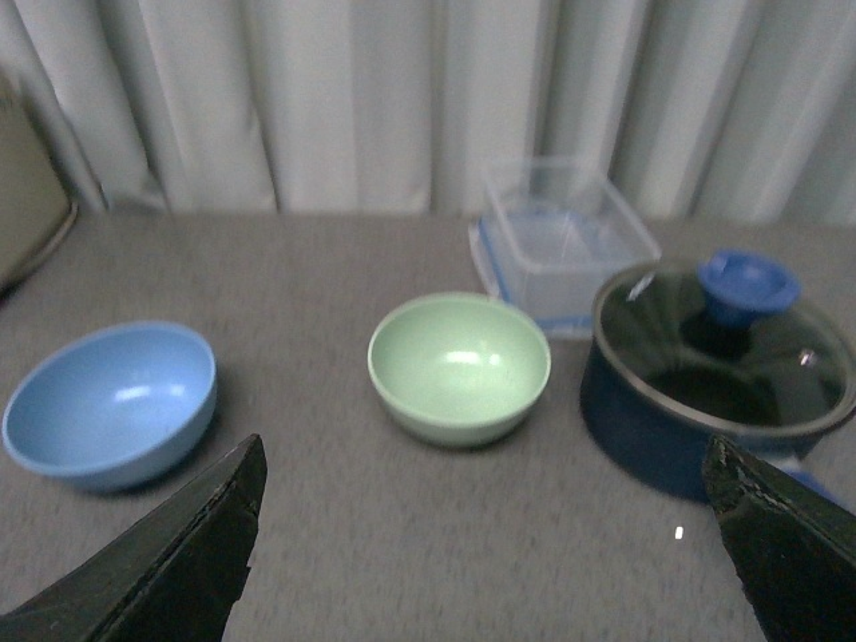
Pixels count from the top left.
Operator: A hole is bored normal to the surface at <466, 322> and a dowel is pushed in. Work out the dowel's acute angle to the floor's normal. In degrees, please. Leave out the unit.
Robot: 67
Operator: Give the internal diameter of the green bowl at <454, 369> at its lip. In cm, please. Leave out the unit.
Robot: 12
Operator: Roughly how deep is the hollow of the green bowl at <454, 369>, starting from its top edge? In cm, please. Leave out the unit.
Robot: 5
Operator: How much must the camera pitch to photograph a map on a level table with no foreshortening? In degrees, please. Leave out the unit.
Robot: 50
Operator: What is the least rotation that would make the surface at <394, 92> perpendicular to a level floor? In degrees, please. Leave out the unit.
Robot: 0
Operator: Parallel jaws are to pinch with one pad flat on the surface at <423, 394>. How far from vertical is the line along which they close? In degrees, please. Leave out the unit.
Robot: 8
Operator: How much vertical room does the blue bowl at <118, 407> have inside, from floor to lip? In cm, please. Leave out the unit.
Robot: 5
